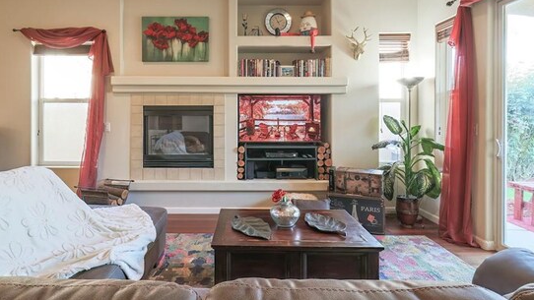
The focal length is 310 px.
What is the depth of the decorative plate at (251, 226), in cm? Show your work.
Opposite edges: (231, 222), (271, 231)
True span ≈ 28.4 cm
Span in the image = √((271 − 231)² + (231 − 222)²) = 41 px
Depth = focal length × true span / span in the image = 310 × 28.4 / 41 = 214.7 cm
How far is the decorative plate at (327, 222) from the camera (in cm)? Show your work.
Opposite edges: (304, 219), (346, 227)
True span ≈ 29.8 cm
Span in the image = √((346 − 304)² + (227 − 219)²) = 43 px
Depth = focal length × true span / span in the image = 310 × 29.8 / 43 = 214.8 cm
